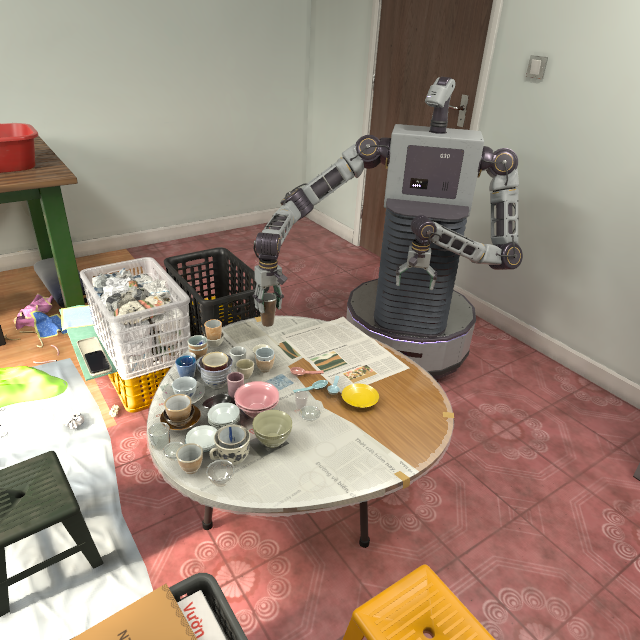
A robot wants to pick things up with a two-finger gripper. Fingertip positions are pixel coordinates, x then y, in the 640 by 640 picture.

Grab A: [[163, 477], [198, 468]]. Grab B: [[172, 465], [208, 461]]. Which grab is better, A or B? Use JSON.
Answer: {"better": "B", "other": "finger_hits_object"}

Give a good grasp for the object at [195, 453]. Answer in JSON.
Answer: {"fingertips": [[173, 464], [207, 458]]}

